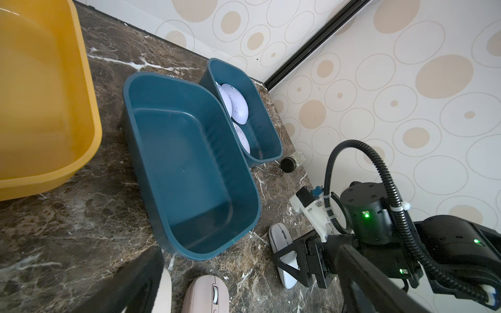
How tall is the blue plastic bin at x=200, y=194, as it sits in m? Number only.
0.068

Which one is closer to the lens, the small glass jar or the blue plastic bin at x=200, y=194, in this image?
blue plastic bin

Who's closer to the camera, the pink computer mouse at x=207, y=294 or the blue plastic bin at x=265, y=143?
pink computer mouse

